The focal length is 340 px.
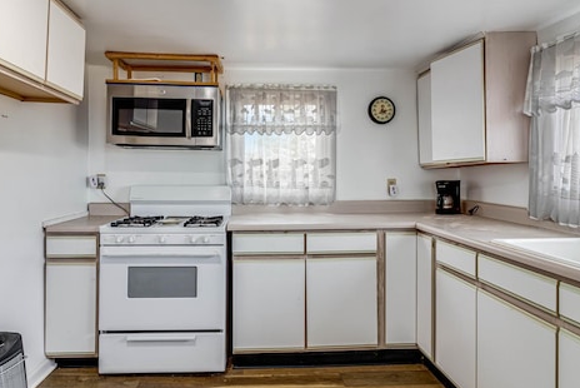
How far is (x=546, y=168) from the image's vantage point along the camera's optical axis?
1982 mm

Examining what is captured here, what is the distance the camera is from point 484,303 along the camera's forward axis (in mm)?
1660

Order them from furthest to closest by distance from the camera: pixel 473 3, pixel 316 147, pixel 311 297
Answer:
pixel 316 147, pixel 311 297, pixel 473 3

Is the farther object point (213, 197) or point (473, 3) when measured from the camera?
point (213, 197)

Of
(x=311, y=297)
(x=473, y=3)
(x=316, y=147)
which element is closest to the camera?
(x=473, y=3)

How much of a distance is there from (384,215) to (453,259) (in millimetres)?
790

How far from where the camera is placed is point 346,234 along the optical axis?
2217 millimetres

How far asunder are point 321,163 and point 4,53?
2.05 meters

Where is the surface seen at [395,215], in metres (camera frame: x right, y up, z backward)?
(0.80, -0.17, -2.67)

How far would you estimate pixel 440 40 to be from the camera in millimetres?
2278

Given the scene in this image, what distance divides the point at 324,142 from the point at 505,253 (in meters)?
1.54

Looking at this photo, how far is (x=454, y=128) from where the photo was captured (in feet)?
7.66

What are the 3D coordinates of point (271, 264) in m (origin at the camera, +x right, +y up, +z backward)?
(-0.12, -0.45, -2.16)

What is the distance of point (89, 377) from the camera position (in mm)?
1979

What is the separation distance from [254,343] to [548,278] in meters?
1.58

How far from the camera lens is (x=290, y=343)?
2178 millimetres

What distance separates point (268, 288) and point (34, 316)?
1.40 meters

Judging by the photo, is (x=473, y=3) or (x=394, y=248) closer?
(x=473, y=3)

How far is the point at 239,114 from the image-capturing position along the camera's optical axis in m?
2.59

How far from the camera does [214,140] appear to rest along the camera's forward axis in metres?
2.34

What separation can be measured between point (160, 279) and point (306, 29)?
1757mm

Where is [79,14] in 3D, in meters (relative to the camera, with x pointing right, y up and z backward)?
(-1.17, 1.00, -1.75)

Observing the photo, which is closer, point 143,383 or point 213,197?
point 143,383
